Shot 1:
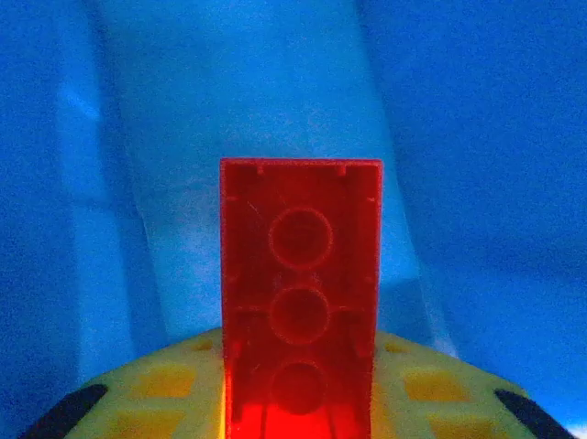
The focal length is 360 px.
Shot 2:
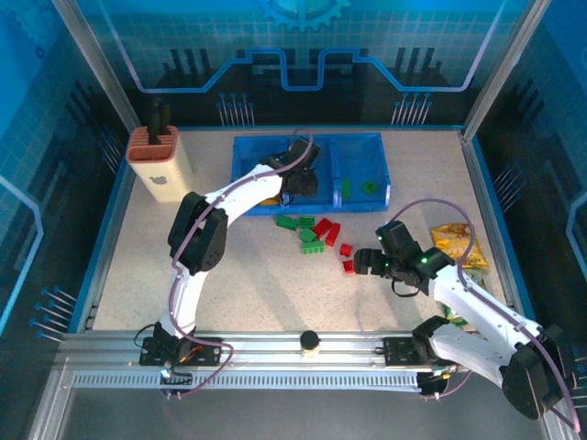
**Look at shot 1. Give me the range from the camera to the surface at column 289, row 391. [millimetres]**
roughly 78mm

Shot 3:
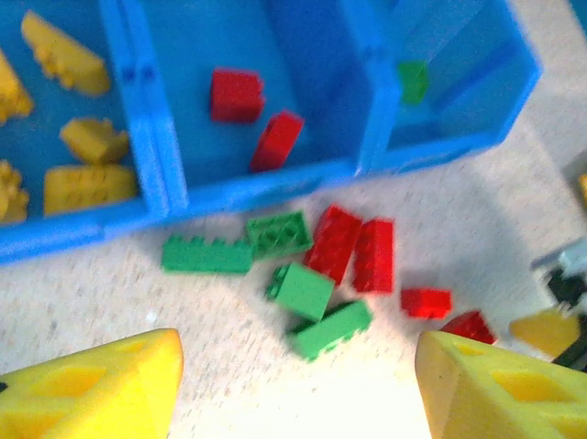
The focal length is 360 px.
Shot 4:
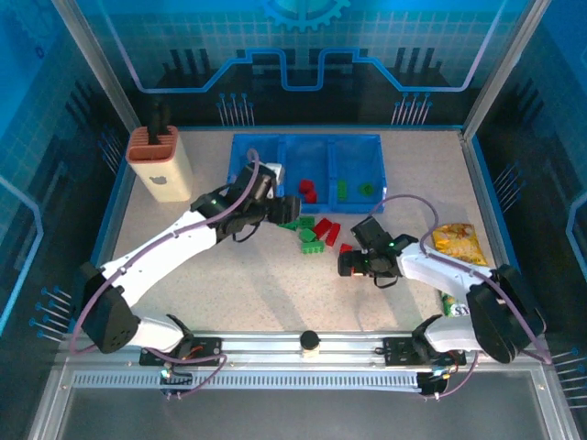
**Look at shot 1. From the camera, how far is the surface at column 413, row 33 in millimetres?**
roughly 137mm

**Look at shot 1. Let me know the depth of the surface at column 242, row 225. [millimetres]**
roughly 74mm

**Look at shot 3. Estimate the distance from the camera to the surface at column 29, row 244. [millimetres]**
roughly 211mm

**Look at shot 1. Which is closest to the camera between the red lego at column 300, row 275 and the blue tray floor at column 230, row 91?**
the red lego

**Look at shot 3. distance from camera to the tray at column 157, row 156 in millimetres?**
roughly 201mm

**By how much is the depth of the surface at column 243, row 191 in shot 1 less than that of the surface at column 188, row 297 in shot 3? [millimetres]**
202mm

